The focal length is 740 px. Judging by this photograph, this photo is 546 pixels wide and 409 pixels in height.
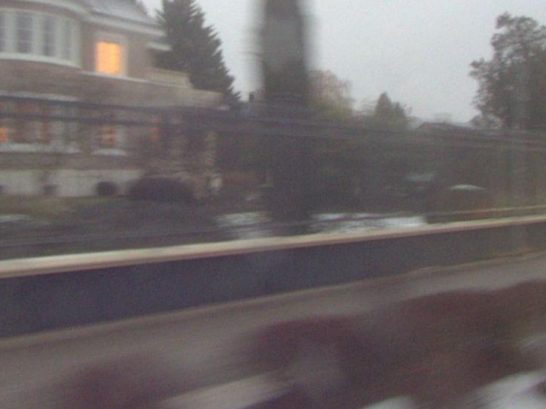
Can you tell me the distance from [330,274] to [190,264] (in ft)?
8.00

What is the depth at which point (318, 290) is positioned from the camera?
853 centimetres

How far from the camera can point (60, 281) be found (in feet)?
20.4

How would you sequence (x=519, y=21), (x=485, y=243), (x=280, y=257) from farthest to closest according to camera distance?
(x=519, y=21) > (x=485, y=243) > (x=280, y=257)

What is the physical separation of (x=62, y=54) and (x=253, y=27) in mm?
19730

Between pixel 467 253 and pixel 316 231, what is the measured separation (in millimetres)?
2684

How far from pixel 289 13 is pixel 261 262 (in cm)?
399

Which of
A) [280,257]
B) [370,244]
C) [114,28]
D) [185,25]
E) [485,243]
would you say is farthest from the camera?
[185,25]

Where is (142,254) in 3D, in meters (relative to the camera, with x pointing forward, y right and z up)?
(6.81, -1.22, -0.45)

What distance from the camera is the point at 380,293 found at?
8.49 m

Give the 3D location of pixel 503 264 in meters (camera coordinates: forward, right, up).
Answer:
(11.53, 3.35, -0.84)

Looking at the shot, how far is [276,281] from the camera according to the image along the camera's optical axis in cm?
843

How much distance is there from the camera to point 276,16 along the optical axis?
34.5 feet

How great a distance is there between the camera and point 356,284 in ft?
30.0

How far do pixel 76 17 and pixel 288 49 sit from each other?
2105 cm

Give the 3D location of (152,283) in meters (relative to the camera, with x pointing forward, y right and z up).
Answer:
(7.01, -1.15, -0.72)

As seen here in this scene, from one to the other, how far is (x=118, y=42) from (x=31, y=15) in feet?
20.4

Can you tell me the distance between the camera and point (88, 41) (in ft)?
102

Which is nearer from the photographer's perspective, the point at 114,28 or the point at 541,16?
the point at 114,28

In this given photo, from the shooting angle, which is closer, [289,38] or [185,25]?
[289,38]

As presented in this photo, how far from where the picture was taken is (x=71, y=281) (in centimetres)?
631

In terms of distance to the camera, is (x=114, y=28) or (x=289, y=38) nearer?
(x=289, y=38)

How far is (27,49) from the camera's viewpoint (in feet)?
89.6
